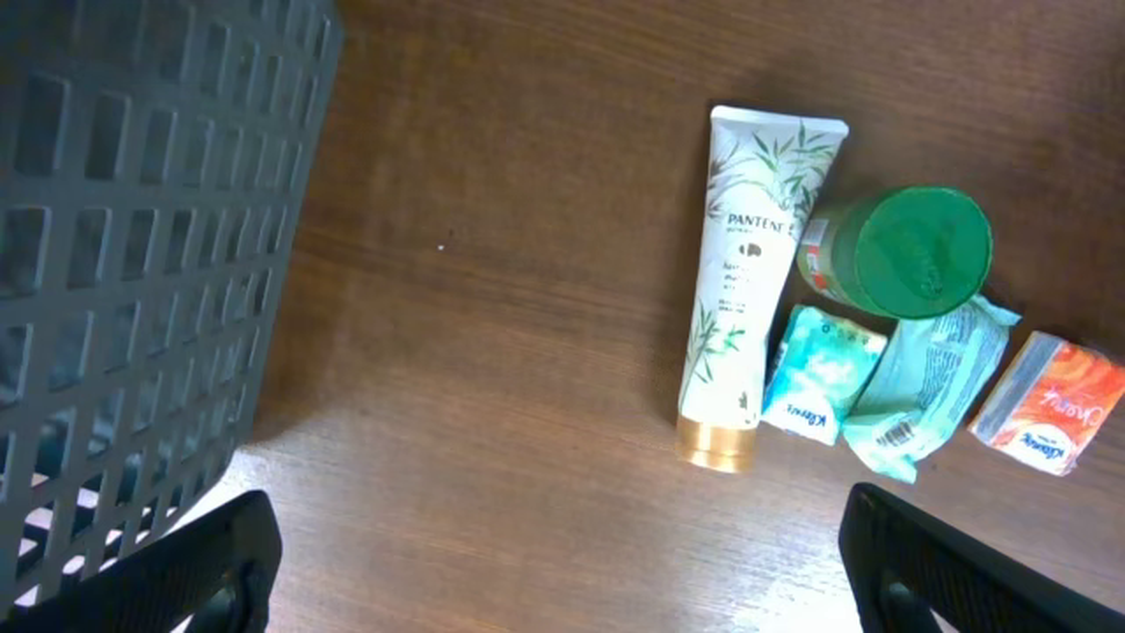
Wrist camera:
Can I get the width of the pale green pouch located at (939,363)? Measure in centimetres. 5.7
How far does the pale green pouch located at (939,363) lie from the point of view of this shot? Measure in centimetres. 33.8
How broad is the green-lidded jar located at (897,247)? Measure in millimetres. 61
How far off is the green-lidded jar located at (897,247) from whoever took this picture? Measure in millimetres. 274
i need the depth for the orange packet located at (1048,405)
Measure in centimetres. 31.6
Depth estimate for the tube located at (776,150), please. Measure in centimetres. 32.6
